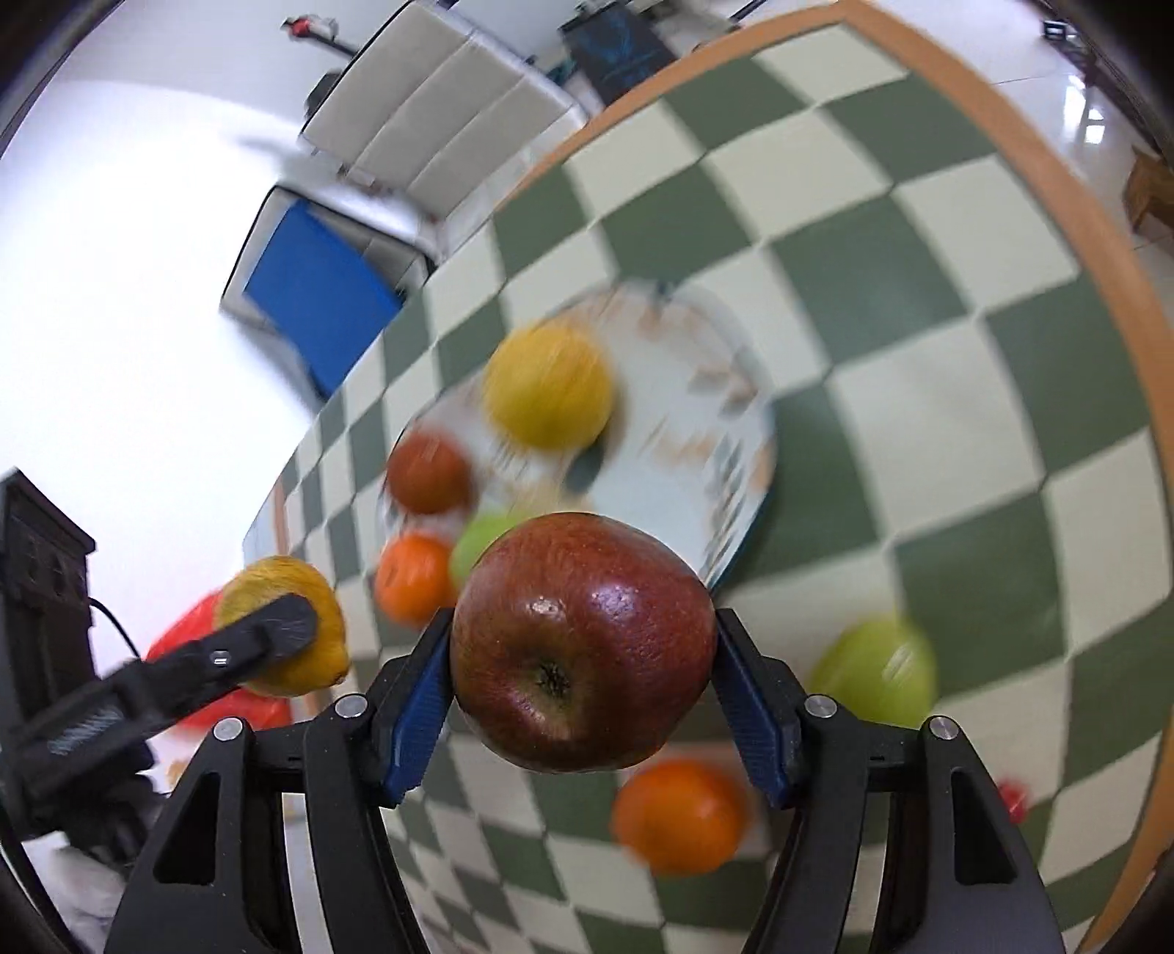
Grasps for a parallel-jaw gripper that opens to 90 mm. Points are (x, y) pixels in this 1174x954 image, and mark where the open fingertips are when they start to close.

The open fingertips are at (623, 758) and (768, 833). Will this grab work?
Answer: Yes

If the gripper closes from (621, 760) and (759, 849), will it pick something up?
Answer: Yes

